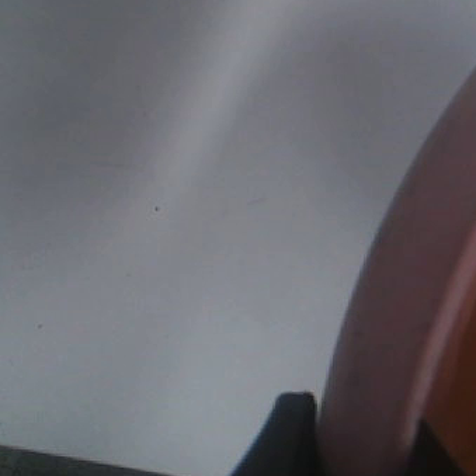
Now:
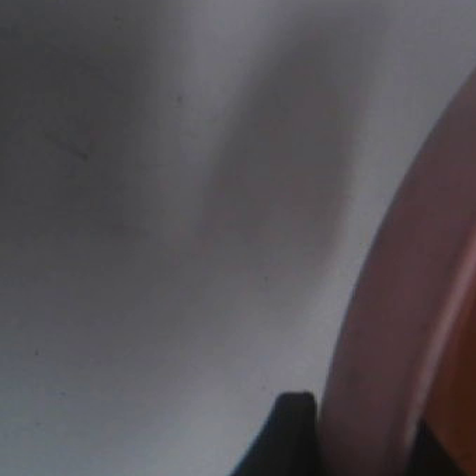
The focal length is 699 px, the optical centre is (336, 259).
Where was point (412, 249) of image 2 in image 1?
moved
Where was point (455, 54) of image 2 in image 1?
out of view
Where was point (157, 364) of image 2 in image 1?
[38, 25]
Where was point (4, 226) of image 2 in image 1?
out of view
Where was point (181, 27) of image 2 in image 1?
out of view
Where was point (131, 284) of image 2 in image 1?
out of view
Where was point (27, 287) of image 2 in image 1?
out of view
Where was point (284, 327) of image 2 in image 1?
[178, 61]
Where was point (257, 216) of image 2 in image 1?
out of view
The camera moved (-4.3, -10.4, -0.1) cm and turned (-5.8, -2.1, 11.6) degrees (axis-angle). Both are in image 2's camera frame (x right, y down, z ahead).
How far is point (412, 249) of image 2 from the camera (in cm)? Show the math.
Match in image 1: it moved, so can't triangulate
Depth by eye ≈ 8.4 cm
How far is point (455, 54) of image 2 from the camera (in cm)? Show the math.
Match in image 1: out of view, so can't triangulate
Depth by eye ≈ 26.7 cm
